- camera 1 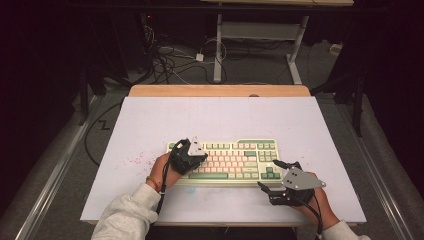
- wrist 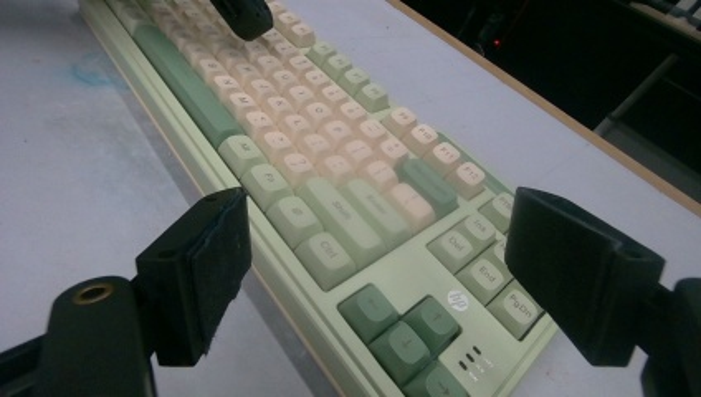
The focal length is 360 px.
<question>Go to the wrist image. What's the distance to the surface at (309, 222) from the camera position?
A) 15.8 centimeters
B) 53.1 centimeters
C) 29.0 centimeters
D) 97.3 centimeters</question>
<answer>A) 15.8 centimeters</answer>
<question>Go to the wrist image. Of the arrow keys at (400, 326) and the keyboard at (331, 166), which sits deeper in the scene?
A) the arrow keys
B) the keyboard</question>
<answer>B) the keyboard</answer>
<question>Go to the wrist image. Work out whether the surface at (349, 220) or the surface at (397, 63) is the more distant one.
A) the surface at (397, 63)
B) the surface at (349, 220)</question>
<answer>A) the surface at (397, 63)</answer>
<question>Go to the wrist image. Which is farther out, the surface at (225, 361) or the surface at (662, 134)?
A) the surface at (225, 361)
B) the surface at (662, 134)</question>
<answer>B) the surface at (662, 134)</answer>
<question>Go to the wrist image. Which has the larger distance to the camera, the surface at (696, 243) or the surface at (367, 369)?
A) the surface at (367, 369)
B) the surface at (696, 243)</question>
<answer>B) the surface at (696, 243)</answer>
